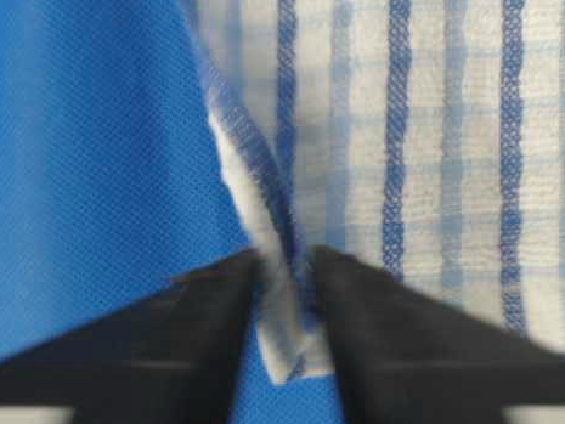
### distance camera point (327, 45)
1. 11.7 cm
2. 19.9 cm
2. 19.9 cm

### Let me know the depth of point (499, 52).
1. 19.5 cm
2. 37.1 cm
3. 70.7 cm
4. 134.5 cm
1. 19.5 cm

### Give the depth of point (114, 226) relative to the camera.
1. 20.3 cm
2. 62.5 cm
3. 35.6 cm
1. 20.3 cm

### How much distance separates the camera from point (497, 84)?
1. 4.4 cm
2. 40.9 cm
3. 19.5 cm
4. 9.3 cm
3. 19.5 cm

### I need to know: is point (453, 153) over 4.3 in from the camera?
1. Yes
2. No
1. Yes

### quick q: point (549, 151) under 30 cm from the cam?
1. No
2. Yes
2. Yes

